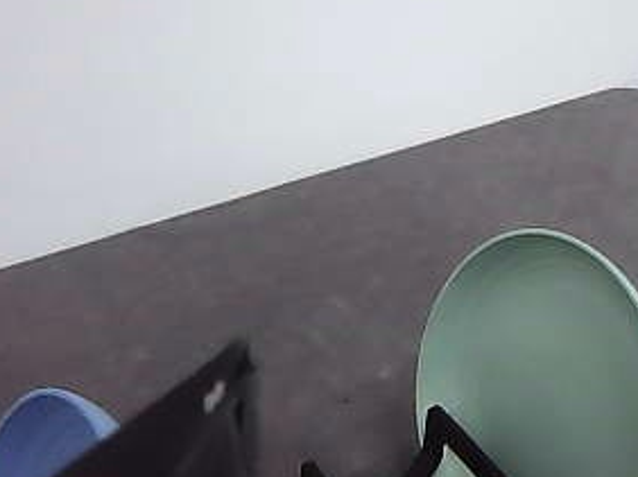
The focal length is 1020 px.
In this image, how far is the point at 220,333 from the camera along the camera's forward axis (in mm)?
813

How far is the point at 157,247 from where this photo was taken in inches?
35.95

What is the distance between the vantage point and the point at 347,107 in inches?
39.29

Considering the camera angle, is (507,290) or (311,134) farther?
(311,134)

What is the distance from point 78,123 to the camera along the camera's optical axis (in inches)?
34.12

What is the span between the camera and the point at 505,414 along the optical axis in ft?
2.081

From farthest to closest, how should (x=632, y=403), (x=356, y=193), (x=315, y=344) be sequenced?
(x=356, y=193) → (x=315, y=344) → (x=632, y=403)

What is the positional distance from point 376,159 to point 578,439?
50.8cm

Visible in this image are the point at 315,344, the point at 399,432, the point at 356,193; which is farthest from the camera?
the point at 356,193

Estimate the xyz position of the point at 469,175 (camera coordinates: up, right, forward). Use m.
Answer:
(0.062, 0.149, 1.017)

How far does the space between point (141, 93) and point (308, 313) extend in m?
0.233

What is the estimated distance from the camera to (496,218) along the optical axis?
0.948m

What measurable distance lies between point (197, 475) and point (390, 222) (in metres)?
0.841

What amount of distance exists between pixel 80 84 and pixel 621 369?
50.1cm

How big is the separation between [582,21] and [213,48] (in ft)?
1.457

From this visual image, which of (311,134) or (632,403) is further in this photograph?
(311,134)

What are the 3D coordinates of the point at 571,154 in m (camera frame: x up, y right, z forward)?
(0.086, 0.262, 1.049)

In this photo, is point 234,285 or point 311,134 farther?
point 311,134

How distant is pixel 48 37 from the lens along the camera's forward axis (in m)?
0.818

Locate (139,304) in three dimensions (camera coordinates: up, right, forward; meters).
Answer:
(-0.049, -0.138, 0.846)

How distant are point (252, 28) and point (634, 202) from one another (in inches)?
15.64

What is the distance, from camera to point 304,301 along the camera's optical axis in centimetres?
84.2

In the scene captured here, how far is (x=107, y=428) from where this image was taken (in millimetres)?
446
